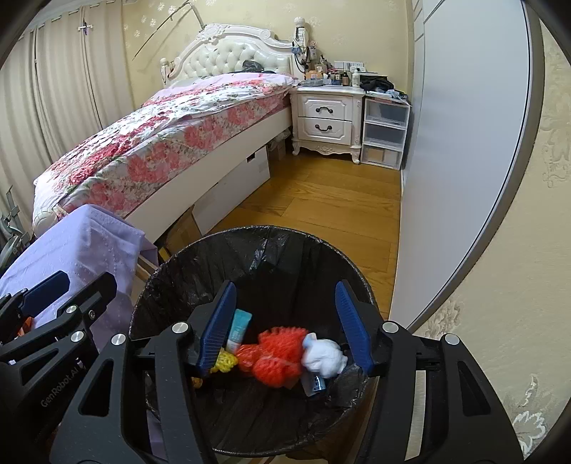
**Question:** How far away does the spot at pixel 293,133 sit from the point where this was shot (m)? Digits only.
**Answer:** 1.562

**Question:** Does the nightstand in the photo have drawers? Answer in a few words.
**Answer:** Yes, it has drawers.

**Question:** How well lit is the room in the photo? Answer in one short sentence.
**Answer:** The room is brightly and fairly evenly lit.

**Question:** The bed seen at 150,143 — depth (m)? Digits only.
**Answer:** 0.615

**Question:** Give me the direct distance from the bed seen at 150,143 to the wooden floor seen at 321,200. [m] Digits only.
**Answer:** 0.925

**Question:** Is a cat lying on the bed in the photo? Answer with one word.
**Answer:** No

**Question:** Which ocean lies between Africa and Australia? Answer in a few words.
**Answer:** The Indian Ocean

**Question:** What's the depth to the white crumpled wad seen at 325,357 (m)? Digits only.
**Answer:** 0.216

